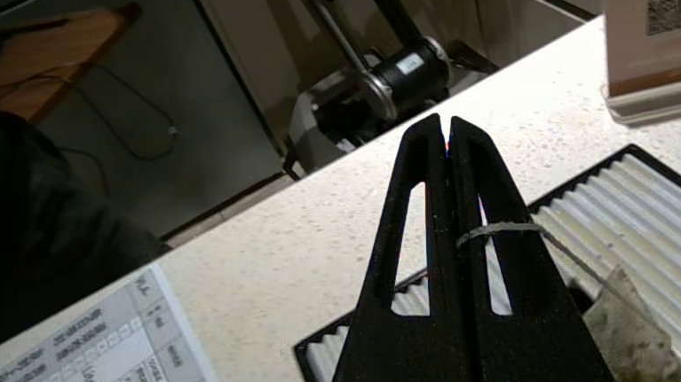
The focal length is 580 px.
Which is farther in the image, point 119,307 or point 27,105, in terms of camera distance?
point 27,105

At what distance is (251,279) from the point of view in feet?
1.368

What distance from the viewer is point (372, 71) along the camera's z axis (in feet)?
3.962

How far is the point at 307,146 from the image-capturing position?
5.095 feet

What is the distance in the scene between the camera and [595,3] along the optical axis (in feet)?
3.602

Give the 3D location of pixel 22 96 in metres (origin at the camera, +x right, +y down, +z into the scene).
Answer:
(-0.476, -0.145, 0.919)

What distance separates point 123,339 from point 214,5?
51.61 inches

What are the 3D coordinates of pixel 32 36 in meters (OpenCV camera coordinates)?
(-0.560, -0.285, 1.108)

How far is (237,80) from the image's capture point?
1716 millimetres

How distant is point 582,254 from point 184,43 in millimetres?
1568

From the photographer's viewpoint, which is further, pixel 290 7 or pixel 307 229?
pixel 290 7

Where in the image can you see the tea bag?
(648,368)

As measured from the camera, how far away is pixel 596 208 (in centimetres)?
17.6

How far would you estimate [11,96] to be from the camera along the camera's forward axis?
0.932 meters

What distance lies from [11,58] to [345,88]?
795 mm

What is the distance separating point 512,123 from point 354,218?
14.1 cm

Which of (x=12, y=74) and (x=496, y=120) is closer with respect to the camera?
(x=496, y=120)

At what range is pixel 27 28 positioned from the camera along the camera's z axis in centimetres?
114.3
